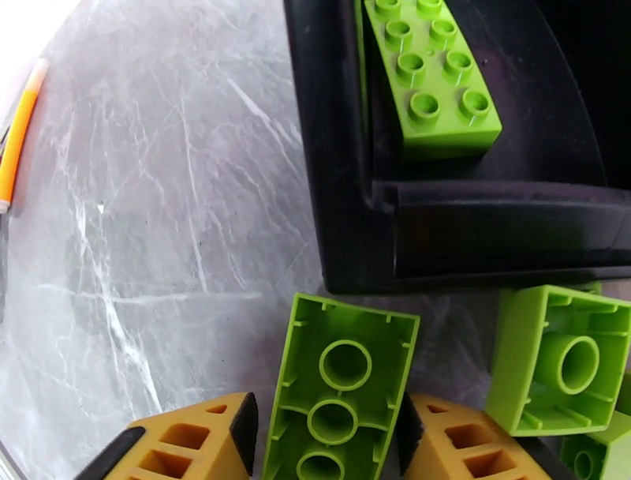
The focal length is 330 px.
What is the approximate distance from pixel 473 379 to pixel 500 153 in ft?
0.25

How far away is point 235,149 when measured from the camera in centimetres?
11.8

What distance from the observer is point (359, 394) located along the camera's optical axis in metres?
0.08

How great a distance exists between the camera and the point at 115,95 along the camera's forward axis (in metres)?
0.14

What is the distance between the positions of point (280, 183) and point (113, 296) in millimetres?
83

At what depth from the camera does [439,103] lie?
0.09 meters

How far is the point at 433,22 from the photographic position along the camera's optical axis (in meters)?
0.09

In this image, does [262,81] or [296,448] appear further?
[262,81]

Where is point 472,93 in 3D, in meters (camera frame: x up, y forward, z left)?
(0.044, 0.084, -0.044)

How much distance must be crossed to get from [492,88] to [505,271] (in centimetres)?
8.0

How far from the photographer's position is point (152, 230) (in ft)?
0.38

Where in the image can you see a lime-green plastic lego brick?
(340, 387)

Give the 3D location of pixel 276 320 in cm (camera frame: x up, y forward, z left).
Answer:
(-2.5, 10.4, 1.5)

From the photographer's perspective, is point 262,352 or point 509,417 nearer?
point 509,417

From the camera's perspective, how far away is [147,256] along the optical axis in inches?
4.53

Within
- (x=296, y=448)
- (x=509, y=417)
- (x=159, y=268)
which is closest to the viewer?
(x=509, y=417)

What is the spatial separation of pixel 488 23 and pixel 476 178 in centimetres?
8.4

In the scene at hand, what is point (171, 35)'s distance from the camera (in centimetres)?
14.0

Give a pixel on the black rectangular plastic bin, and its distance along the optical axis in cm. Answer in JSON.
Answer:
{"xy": [355, 237], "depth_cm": 6.1}
